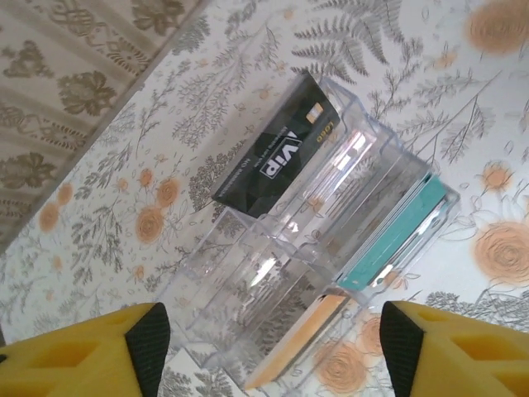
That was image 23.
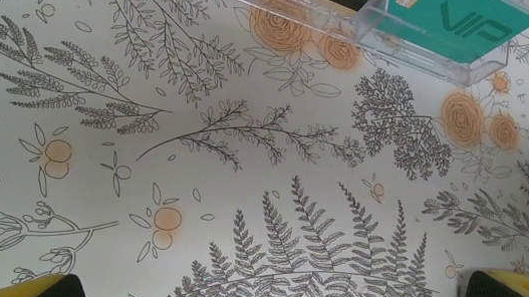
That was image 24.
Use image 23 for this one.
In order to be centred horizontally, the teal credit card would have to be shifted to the left.
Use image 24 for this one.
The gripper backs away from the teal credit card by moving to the left.
